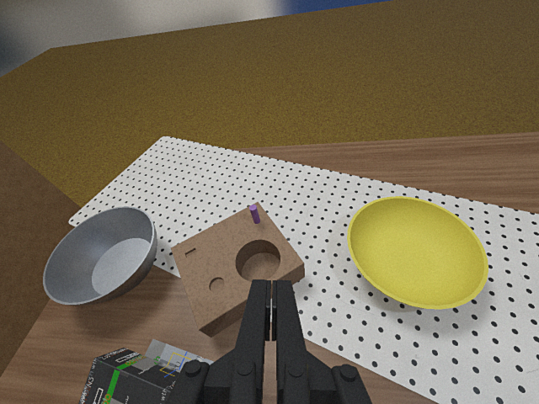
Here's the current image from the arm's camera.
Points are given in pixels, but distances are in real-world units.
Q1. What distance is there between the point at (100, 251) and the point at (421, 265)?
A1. 37.5cm

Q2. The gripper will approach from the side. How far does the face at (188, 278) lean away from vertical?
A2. 90°

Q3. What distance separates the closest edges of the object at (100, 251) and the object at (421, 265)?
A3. 20.4cm

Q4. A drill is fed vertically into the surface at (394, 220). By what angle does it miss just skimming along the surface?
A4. 50°

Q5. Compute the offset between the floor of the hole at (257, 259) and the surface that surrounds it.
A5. 3.0cm

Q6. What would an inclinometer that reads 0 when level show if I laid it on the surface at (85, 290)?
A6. 56°

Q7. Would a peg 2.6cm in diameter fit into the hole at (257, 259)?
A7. Yes

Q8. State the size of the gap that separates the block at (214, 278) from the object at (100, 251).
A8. 1.8cm

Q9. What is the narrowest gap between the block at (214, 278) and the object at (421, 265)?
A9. 4.5cm

